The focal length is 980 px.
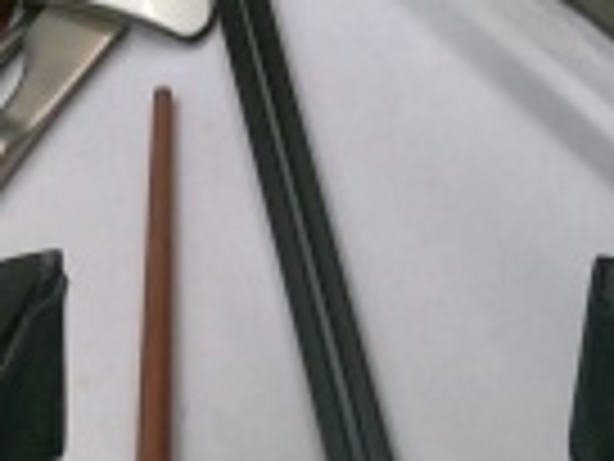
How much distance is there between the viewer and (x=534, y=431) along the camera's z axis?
0.180 m

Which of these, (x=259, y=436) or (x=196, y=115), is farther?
(x=196, y=115)

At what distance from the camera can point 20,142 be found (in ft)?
0.745

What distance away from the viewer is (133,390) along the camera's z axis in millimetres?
192

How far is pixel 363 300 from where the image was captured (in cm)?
20.0

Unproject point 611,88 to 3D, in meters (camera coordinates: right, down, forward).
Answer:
(0.068, -0.032, 0.227)

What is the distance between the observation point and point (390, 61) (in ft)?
0.783

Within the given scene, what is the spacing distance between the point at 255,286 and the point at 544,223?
6.1 cm

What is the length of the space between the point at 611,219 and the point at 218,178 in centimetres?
8.4

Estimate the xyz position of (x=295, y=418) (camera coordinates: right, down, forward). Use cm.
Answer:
(-0.2, 3.5, 18.5)

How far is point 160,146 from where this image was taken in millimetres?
225

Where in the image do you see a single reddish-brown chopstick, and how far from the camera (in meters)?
[146,436], 0.182 meters

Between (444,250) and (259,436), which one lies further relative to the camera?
(444,250)

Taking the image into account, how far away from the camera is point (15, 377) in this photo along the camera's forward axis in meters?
0.080

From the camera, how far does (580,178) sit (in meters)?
0.213

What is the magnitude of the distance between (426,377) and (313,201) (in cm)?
4.6

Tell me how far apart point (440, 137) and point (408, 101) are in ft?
0.043
